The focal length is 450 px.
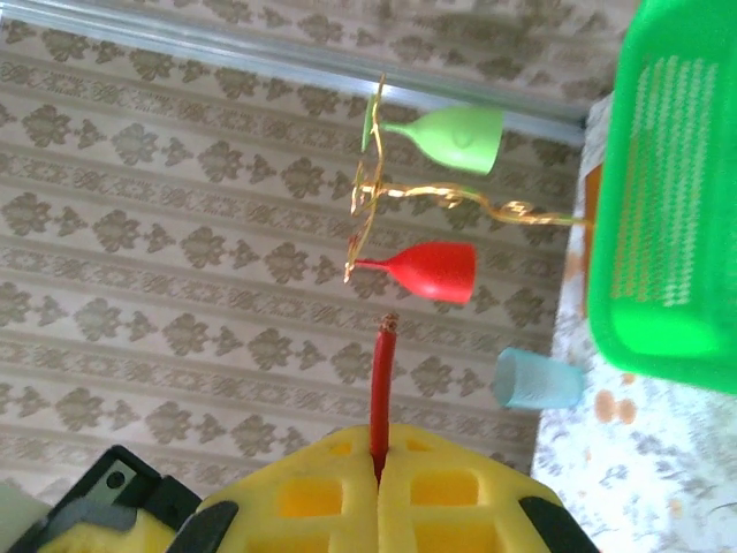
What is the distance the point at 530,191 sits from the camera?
770 mm

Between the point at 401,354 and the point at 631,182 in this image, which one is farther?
the point at 401,354

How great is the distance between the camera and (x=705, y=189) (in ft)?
1.39

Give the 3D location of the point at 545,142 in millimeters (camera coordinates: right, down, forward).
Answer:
(300, -232, 775)

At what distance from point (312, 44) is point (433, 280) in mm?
415

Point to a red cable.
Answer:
(381, 380)

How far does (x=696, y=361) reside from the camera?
31.1 cm

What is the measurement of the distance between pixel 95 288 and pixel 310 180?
1.247ft

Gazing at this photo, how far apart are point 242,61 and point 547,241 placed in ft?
1.92

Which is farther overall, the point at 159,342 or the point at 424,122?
the point at 159,342

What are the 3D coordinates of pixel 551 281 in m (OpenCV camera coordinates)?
(0.307, 0.009, 0.769)

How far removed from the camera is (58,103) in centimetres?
70.0

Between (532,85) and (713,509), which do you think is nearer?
(713,509)

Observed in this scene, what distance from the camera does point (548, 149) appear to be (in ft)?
2.54

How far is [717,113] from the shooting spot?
0.43 m

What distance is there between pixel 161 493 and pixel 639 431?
480 mm

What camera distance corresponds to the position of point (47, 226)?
0.70 m

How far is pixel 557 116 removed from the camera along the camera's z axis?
745 mm
